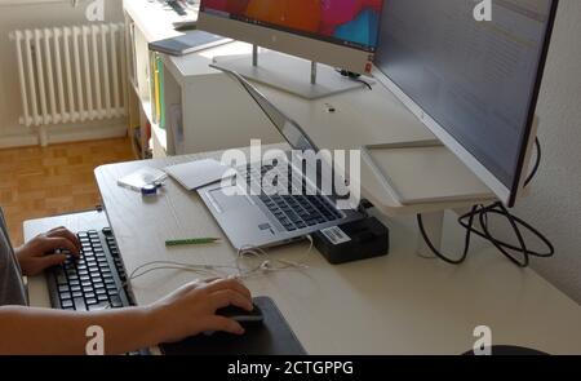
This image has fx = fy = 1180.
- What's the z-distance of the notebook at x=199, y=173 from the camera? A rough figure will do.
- The notebook at x=199, y=173 sits about 2.5 m away.
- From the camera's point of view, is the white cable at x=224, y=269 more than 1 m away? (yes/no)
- Yes
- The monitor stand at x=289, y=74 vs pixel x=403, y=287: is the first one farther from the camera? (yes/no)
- Yes
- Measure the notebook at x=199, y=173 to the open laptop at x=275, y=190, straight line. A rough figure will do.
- Roughly 0.2 m.
